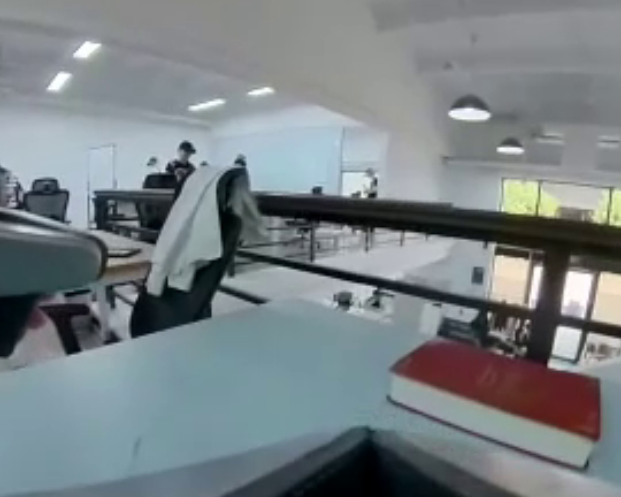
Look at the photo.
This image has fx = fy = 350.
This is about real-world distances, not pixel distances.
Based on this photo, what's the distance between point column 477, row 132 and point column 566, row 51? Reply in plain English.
About 224 centimetres, straight-line.

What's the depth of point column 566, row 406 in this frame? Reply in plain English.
Somewhere near 33 centimetres.

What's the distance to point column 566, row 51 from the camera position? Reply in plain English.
Somewhere near 365 centimetres.

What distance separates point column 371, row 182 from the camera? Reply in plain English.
Point column 371, row 182 sits about 565 centimetres away.

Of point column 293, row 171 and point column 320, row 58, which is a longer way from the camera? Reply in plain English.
My answer is point column 293, row 171.

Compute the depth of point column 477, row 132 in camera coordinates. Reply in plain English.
Roughly 575 centimetres.

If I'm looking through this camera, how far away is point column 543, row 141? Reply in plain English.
I'd say 494 centimetres.

